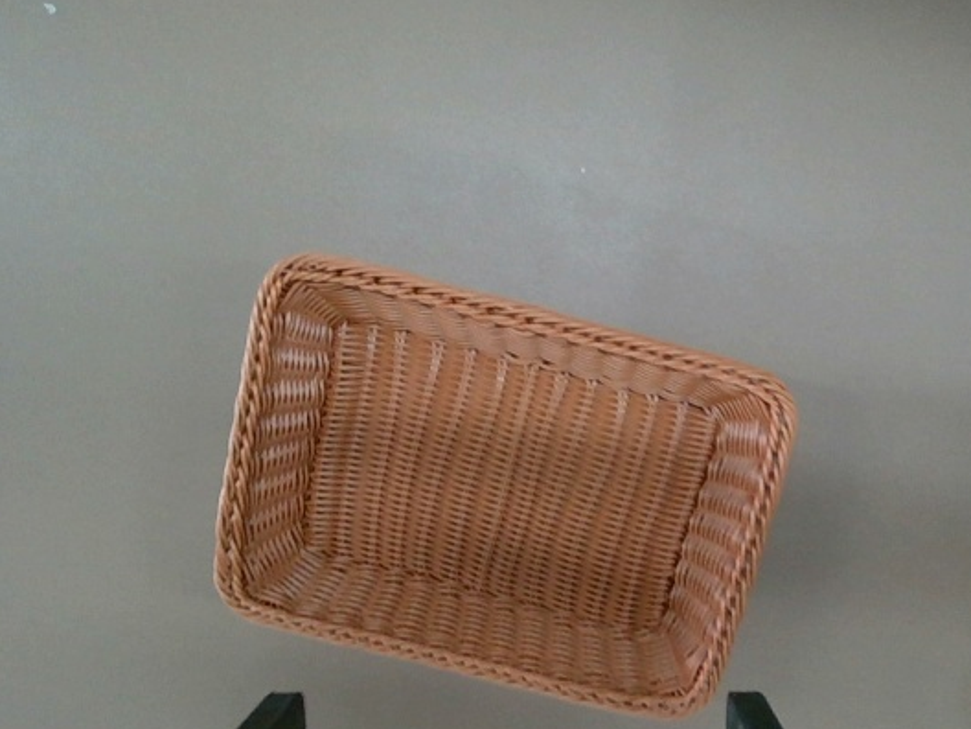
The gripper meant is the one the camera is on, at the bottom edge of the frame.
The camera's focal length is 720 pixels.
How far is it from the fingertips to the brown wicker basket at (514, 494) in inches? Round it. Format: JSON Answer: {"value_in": 14}
